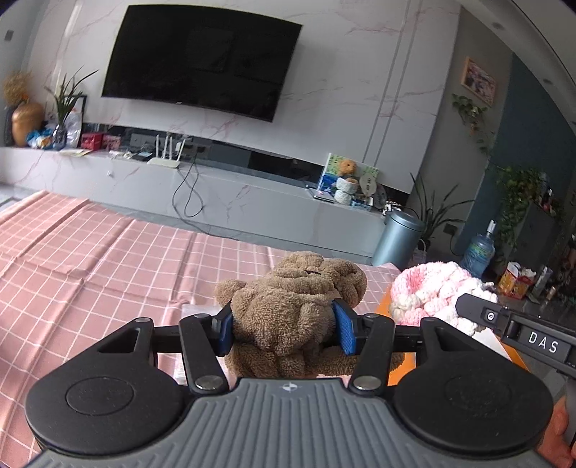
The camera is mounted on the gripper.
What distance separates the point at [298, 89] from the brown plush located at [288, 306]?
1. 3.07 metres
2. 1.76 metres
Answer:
2
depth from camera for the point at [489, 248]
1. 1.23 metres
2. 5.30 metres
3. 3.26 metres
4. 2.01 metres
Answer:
4
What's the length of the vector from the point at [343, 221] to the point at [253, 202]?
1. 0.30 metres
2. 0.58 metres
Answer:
2
